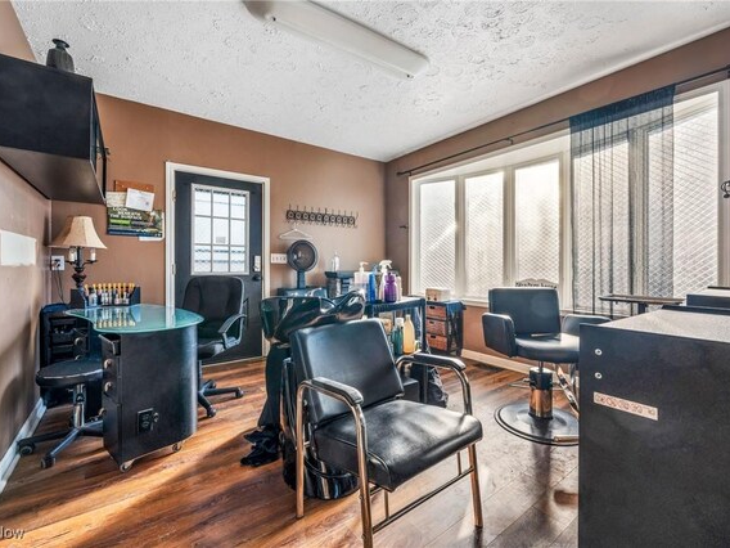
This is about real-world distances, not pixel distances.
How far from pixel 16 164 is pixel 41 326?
50.2 inches

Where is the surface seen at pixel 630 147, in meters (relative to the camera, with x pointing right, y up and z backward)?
(1.98, 0.94, -2.70)

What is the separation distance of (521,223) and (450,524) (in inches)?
120

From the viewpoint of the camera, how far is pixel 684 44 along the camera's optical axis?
2512mm

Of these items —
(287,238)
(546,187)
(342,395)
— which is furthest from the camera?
(287,238)

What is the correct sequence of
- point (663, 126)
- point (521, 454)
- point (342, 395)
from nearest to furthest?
point (342, 395), point (521, 454), point (663, 126)

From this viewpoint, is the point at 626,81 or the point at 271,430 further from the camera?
the point at 626,81

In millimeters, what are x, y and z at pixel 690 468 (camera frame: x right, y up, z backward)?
(699, -418, -777)

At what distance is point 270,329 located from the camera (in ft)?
5.82

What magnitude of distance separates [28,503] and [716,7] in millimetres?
4561

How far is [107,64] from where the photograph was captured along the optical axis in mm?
2769

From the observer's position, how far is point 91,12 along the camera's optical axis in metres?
2.20

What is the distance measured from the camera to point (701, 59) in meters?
2.45

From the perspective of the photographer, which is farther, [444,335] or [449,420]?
[444,335]

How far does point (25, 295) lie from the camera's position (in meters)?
2.30

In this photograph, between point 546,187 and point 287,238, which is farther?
point 287,238

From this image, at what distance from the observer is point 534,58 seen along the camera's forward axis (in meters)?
2.70

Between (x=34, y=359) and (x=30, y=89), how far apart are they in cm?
186

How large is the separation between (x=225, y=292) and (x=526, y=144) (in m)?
3.11

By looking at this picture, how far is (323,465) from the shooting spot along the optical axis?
65.2 inches

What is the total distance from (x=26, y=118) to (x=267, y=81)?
1744 millimetres

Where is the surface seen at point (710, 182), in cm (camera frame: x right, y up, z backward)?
(231, 62, -243)

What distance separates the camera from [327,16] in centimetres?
220
